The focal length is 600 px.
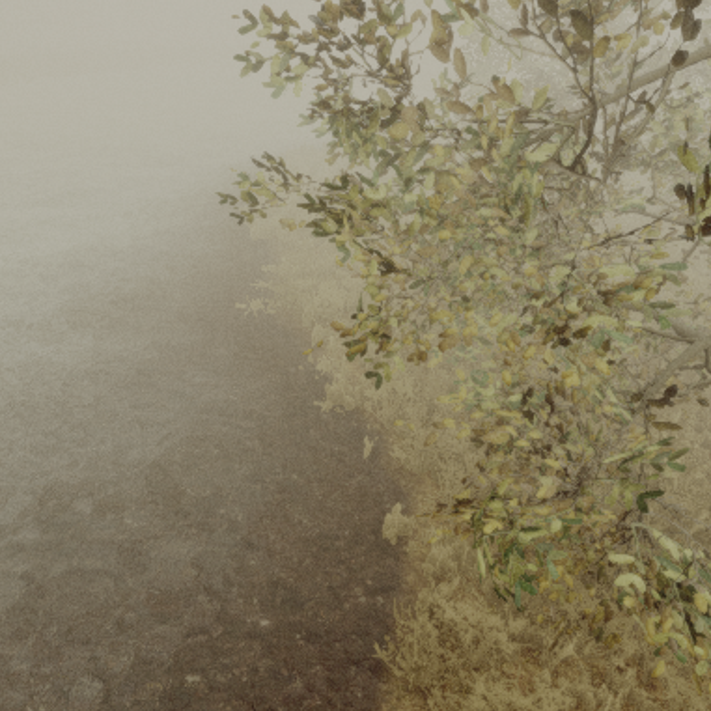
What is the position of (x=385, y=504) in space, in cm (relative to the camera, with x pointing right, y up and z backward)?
(29, -161, -673)

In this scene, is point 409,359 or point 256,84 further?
point 256,84

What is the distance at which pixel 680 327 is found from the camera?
5897 millimetres

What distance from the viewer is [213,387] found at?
27.2 ft

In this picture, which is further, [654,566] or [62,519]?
[62,519]

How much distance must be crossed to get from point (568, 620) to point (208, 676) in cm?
313

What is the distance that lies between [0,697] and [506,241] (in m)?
4.90

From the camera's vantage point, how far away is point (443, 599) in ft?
16.7

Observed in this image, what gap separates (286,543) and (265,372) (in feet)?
10.5

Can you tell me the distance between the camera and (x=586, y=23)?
3183 millimetres

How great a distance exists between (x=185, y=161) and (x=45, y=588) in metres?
17.5

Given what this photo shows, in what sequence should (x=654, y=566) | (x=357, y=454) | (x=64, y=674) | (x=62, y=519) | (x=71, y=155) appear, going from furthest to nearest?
(x=71, y=155) > (x=357, y=454) > (x=62, y=519) > (x=64, y=674) > (x=654, y=566)

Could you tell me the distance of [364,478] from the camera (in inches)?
278

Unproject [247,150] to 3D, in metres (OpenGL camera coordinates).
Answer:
(-4.25, 8.00, -22.32)

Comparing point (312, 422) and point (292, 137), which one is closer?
point (312, 422)

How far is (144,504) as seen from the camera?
630 centimetres

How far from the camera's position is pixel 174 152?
21191 mm

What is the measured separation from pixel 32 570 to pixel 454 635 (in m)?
3.87

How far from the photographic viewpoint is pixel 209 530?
611 cm

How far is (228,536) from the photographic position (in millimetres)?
6079

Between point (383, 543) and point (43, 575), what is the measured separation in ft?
10.7

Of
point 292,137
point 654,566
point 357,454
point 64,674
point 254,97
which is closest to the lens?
point 654,566

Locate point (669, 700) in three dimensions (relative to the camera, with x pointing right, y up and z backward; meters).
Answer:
(2.26, -2.50, -4.86)
